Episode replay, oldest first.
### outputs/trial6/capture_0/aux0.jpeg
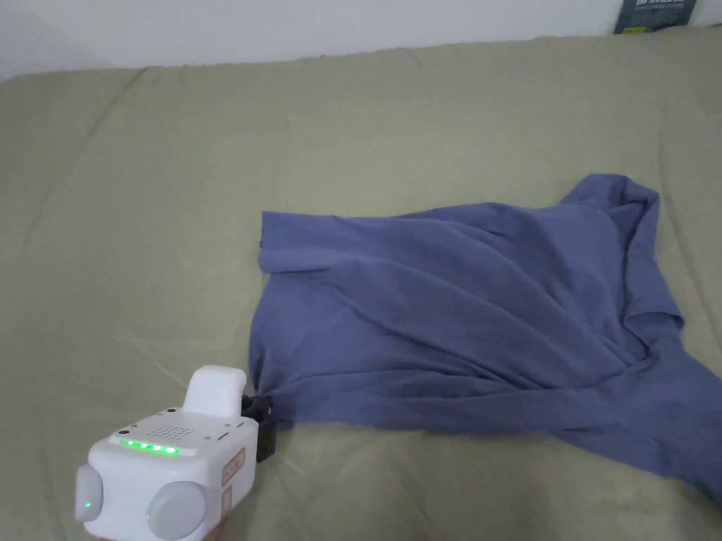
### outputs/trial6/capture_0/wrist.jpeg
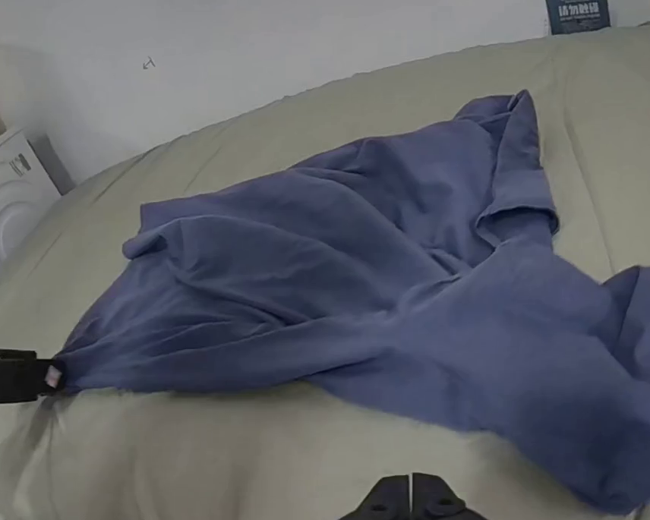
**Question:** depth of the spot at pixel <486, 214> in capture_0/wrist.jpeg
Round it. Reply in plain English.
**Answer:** Seen from the camera, the spot at pixel <486, 214> in capture_0/wrist.jpeg lies at a depth of 36 cm.

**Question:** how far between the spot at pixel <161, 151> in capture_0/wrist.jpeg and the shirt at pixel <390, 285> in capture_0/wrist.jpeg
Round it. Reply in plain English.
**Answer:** The segment joining the spot at pixel <161, 151> in capture_0/wrist.jpeg and the shirt at pixel <390, 285> in capture_0/wrist.jpeg has a length of 110 cm.

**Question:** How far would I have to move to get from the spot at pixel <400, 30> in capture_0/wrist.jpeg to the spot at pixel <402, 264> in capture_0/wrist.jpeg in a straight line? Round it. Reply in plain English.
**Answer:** Taking depth into account, the spot at pixel <400, 30> in capture_0/wrist.jpeg and the spot at pixel <402, 264> in capture_0/wrist.jpeg are 99 cm apart.

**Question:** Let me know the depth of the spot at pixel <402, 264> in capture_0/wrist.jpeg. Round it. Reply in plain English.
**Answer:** The picture puts the spot at pixel <402, 264> in capture_0/wrist.jpeg at a depth of 35 cm.

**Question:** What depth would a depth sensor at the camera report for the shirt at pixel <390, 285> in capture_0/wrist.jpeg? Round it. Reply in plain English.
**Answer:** The camera sees the shirt at pixel <390, 285> in capture_0/wrist.jpeg at a depth of 35 cm.

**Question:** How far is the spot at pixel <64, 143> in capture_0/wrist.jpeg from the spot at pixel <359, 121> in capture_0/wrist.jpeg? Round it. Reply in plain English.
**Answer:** The straight-line distance between the spot at pixel <64, 143> in capture_0/wrist.jpeg and the spot at pixel <359, 121> in capture_0/wrist.jpeg is 142 cm.

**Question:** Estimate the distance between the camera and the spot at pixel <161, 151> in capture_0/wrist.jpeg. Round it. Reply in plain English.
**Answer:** From where the picture was taken, the spot at pixel <161, 151> in capture_0/wrist.jpeg is about 123 cm away.

